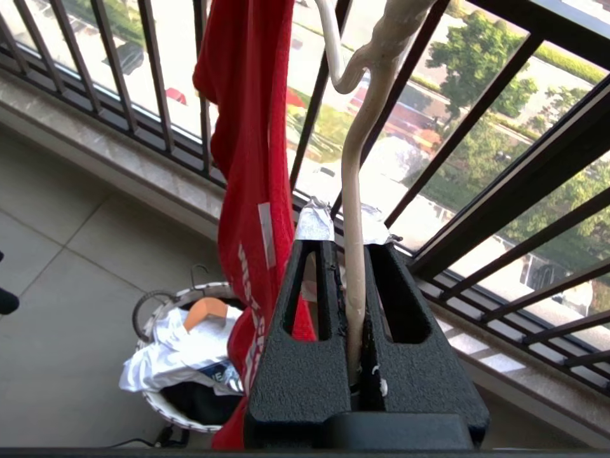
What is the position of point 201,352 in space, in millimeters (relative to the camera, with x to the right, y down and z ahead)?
(-222, 262, 872)

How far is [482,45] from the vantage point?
53.5cm

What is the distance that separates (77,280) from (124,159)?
1.232 feet

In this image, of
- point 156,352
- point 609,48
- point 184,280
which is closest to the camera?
point 609,48

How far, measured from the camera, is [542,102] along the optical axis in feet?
1.815

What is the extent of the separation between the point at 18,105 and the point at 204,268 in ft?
2.201

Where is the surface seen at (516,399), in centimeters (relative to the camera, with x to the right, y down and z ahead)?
(52.4, 42.5, 102.5)

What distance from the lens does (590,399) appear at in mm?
961

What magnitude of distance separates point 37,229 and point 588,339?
57.91 inches

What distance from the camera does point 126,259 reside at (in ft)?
3.920

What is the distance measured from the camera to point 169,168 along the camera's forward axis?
1.106 meters

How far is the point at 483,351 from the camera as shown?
100.6cm

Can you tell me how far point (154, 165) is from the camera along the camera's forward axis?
3.623 feet

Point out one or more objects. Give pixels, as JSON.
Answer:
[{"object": "garment", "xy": [248, 126]}, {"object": "hanger", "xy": [354, 159]}]

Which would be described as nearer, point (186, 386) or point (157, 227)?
point (186, 386)

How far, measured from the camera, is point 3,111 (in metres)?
1.172

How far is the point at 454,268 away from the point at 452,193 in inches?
9.80
